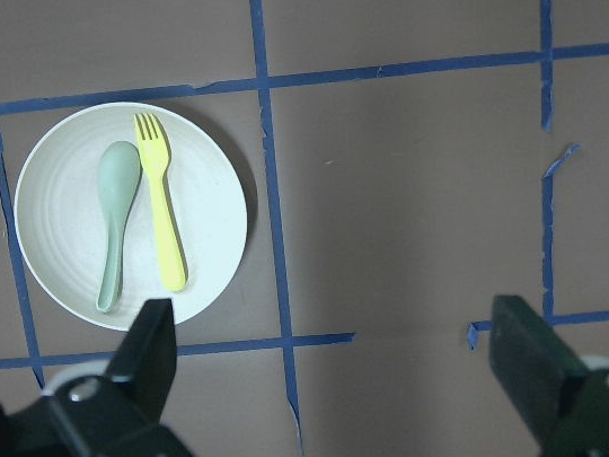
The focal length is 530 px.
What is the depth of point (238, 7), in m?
0.436
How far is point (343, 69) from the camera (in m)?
0.443
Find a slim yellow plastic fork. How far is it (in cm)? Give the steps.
Position in the image: (152, 141)
Endpoints: (148, 113), (176, 291)
Size in pixels = sqrt((176 - 148)**2 + (291 - 113)**2) = 180 px
True size ~ 15.6 cm
Depth = focal length * true size / size in pixels = 530 * 15.6 / 180 = 45.9 cm
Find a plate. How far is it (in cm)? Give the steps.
Position in the image: (60, 220)
Endpoints: (16, 230), (244, 200)
Size in pixels = sqrt((244 - 16)**2 + (230 - 200)**2) = 230 px
True size ~ 19.6 cm
Depth = focal length * true size / size in pixels = 530 * 19.6 / 230 = 45.2 cm
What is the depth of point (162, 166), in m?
0.452
